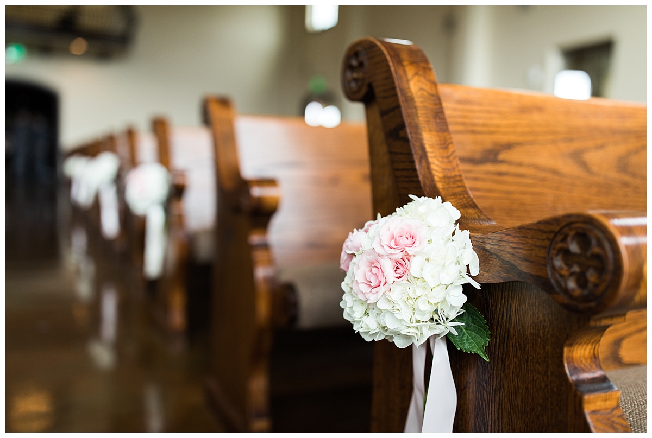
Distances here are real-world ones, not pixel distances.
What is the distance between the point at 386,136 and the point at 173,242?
180 cm

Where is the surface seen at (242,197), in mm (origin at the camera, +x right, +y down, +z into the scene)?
(-232, -59, 1546)

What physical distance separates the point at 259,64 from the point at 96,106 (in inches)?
141

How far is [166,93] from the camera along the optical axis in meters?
11.9

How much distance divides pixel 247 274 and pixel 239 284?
10 centimetres

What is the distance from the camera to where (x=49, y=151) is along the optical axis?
1196cm

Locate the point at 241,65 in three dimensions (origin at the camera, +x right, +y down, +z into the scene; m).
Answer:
(-1.85, -3.38, 12.18)

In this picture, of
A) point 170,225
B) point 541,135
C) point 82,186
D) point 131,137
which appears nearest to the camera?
point 541,135

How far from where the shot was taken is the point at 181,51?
11.8m

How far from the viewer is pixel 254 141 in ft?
6.25

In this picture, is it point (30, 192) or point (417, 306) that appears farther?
point (30, 192)

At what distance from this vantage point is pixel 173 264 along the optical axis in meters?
2.50

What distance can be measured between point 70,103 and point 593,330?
12.6 meters

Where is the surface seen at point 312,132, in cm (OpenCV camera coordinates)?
(-5, -31, 195)

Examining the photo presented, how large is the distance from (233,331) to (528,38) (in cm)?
542

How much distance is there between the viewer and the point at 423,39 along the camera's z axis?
24.8ft

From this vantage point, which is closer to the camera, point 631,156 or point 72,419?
point 631,156

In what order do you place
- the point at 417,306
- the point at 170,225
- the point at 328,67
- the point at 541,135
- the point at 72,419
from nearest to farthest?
the point at 417,306, the point at 541,135, the point at 72,419, the point at 170,225, the point at 328,67

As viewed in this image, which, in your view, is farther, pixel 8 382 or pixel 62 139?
pixel 62 139

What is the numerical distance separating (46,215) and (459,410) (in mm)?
7599

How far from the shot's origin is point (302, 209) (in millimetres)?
1873

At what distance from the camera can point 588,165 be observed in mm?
1068

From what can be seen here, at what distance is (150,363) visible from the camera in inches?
88.7
